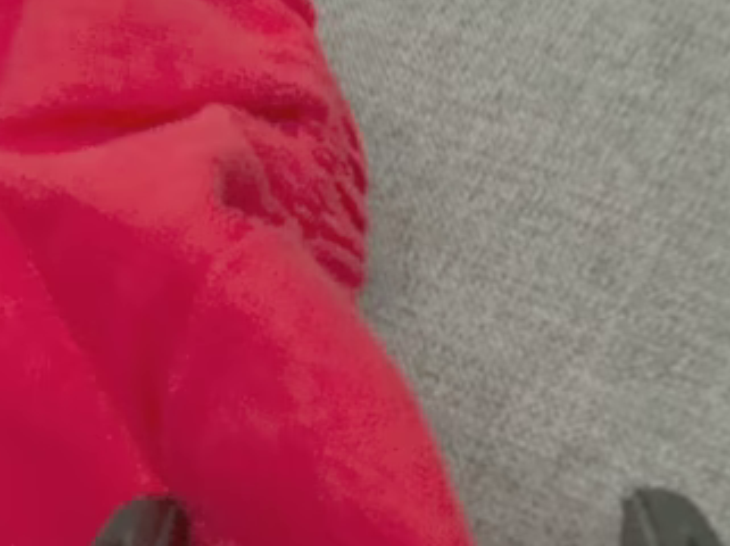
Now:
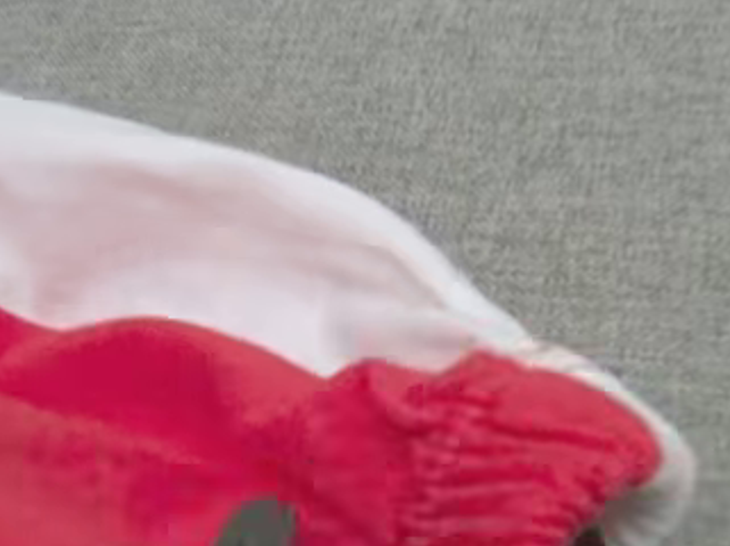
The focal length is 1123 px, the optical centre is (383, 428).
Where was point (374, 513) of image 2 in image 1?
moved
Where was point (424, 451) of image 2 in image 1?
moved
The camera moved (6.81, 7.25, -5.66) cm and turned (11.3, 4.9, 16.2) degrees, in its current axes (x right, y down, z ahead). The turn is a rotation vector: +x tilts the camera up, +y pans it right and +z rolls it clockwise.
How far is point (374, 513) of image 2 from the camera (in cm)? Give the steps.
Same point in image 1: it moved, so can't triangulate
Depth: about 9.9 cm
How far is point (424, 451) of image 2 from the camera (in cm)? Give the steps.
Same point in image 1: it moved, so can't triangulate
Depth: about 9.8 cm
